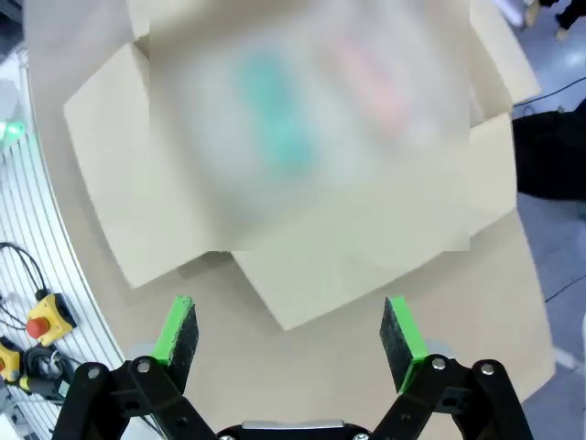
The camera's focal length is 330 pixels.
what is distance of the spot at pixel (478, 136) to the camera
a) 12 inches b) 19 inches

a)

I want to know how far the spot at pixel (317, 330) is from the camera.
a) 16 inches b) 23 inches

a)

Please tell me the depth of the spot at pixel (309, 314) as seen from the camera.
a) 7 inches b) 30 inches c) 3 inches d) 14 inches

d)

